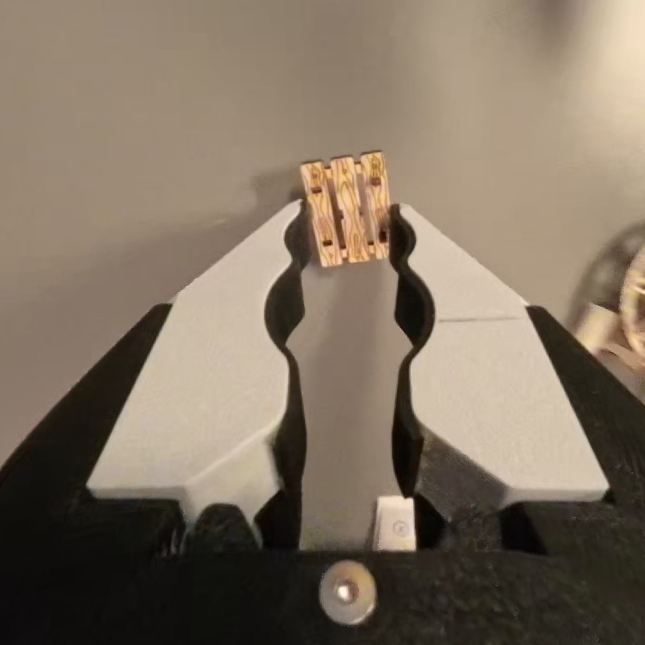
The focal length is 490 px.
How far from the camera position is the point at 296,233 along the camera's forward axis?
120 mm

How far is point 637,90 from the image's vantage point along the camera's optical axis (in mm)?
154

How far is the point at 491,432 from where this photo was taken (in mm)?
72

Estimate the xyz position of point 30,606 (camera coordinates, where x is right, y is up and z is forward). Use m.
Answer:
(-0.031, -0.029, 0.060)

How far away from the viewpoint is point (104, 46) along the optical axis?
0.435 ft

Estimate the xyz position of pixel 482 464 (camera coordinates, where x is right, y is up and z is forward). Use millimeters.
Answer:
(22, -18, 69)

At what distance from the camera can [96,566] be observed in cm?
6.2

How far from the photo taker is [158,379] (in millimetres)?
84

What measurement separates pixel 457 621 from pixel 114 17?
0.512 ft

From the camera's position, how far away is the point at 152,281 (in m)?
0.162

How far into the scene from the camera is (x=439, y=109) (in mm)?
150

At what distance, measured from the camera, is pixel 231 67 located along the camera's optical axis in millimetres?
138

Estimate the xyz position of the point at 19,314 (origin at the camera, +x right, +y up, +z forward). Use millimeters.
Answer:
(-94, 5, 161)
